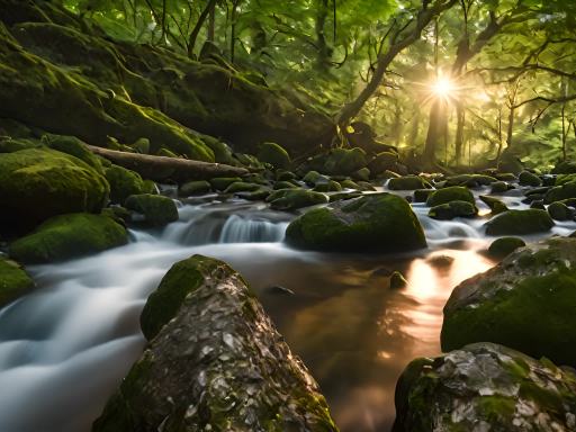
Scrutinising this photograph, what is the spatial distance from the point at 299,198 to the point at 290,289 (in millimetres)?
4502

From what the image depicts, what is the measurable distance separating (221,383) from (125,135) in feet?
32.6

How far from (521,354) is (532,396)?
0.32 meters

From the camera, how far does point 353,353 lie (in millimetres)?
3413

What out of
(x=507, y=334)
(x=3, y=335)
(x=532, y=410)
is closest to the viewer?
(x=532, y=410)

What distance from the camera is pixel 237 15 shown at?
54.2ft

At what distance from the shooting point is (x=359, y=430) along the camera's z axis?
2.52 meters

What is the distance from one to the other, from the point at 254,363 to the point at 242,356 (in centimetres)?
7

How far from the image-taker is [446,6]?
11812 millimetres

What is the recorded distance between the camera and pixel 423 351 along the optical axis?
3452 millimetres

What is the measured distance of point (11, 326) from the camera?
373 cm

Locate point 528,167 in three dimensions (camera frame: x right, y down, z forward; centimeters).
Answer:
(1513, -309, 2816)

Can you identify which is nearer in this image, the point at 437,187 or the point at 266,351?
the point at 266,351

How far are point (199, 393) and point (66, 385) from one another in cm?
180

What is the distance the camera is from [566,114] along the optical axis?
76.5 feet

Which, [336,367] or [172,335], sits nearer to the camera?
[172,335]

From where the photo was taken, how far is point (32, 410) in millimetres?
2792

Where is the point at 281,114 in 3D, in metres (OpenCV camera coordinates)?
(-0.23, -3.65, 15.74)

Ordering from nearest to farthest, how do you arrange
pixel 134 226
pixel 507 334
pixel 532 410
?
pixel 532 410, pixel 507 334, pixel 134 226

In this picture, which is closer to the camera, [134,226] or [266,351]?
[266,351]

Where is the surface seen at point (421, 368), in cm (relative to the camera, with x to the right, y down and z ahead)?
(67, 77, 223)

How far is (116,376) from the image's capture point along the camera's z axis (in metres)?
3.21

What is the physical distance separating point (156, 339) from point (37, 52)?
39.0ft
